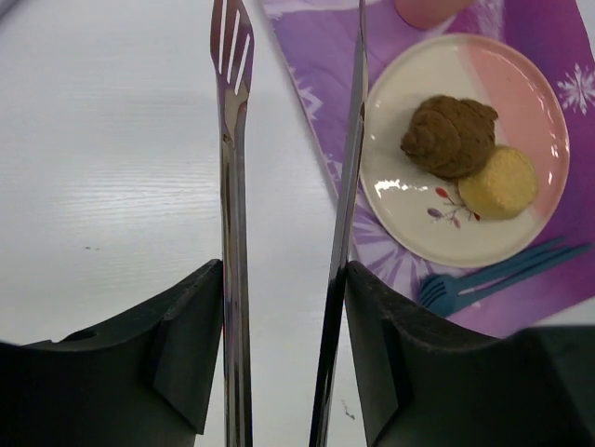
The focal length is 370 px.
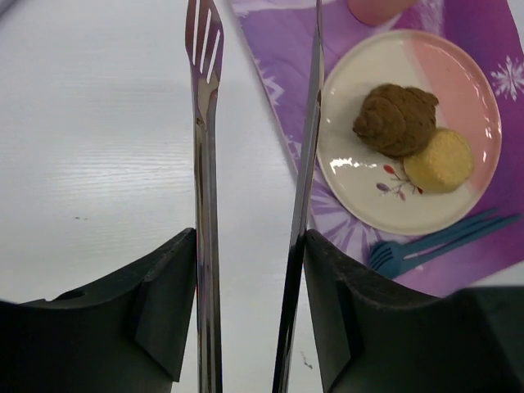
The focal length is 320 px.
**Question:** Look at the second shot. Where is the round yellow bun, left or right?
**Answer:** right

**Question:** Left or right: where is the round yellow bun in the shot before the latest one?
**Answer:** right

